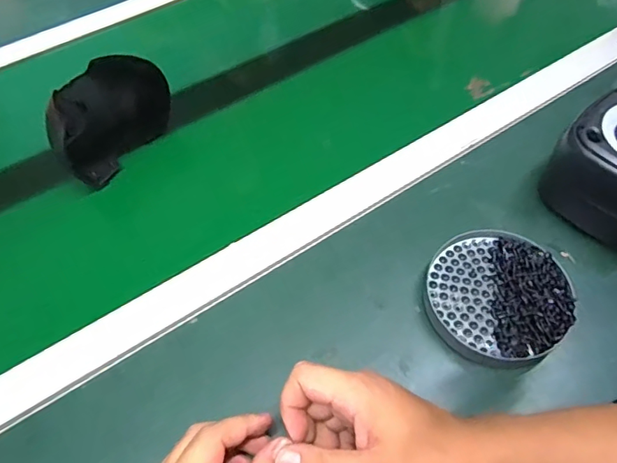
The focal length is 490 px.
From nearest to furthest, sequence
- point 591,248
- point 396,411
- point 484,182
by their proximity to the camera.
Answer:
point 396,411
point 591,248
point 484,182

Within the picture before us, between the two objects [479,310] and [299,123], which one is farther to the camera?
[299,123]

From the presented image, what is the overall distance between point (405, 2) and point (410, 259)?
936 millimetres

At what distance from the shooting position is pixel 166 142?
3.599ft

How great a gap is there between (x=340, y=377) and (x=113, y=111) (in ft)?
1.182

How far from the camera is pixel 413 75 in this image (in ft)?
3.549

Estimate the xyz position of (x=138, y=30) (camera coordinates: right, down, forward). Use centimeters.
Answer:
(-37.3, -44.2, 108.1)

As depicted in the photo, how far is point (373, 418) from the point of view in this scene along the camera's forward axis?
0.292 metres

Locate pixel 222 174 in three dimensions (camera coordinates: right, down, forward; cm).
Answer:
(-20.5, -13.6, 117.7)

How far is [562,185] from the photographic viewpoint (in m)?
0.442

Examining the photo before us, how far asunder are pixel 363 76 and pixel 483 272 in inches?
31.42

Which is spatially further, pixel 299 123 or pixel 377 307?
pixel 299 123

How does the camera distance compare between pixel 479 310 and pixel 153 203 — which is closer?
pixel 479 310

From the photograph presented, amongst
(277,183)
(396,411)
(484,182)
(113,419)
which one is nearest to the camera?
(396,411)

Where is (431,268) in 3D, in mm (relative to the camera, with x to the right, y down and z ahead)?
(104, 32, 419)

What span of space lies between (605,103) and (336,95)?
781 millimetres

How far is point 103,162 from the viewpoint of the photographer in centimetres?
49.5

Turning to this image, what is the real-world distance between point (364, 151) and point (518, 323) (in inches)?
33.79

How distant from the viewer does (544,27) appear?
93.4cm

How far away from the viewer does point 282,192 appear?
4.031 ft

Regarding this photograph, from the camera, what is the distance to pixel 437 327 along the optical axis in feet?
1.283

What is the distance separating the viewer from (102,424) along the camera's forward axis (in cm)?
36.7

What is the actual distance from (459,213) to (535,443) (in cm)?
22.5
